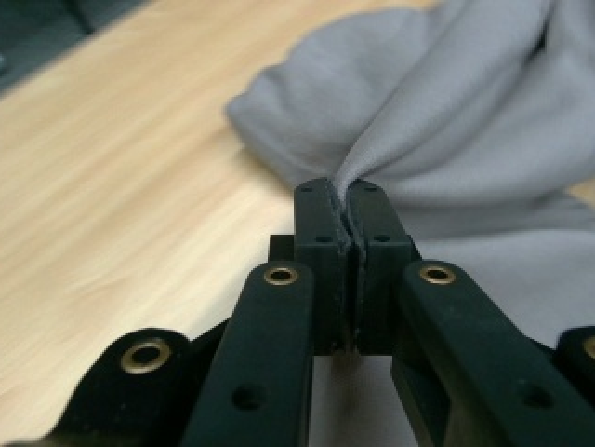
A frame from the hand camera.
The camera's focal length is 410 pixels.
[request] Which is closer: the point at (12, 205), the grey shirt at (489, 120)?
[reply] grey shirt at (489, 120)
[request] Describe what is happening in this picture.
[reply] A black two-fingered gripper is pinching a fold of soft grey fabric above a light wood-grain surface.
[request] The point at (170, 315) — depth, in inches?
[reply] 8
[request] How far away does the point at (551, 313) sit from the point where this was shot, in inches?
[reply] 7
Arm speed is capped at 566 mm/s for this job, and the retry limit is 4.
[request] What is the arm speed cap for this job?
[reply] 566 mm/s
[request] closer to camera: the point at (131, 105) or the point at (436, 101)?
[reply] point at (436, 101)
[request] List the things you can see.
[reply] A black gripper, a piece of grey fabric and a light wooden surface are in view.
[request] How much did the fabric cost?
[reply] Can't tell from the photo.
